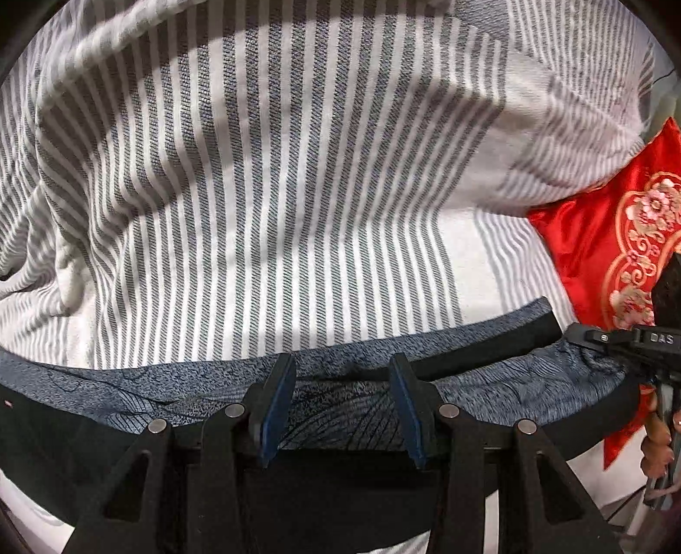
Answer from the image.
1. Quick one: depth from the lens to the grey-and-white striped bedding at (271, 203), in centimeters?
18.4 cm.
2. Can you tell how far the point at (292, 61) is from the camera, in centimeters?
11.9 cm.
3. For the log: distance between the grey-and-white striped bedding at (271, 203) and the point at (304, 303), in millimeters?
79 mm.
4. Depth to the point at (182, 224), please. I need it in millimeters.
179 mm.
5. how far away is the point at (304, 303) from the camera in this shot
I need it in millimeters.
203 mm.
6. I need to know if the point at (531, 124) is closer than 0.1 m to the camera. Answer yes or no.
No.
